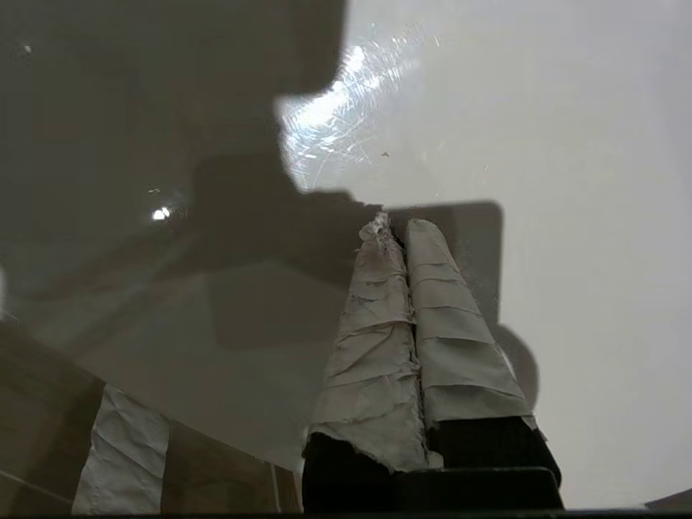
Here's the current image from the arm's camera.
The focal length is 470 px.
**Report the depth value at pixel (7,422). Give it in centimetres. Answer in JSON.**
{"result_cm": 48.5}

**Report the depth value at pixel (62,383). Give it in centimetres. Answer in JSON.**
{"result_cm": 58.4}

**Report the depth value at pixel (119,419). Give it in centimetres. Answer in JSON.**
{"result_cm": 47.5}

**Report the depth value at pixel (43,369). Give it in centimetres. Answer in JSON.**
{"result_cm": 57.2}

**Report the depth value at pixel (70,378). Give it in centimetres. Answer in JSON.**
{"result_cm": 60.0}

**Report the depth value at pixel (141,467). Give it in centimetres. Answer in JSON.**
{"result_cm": 46.4}

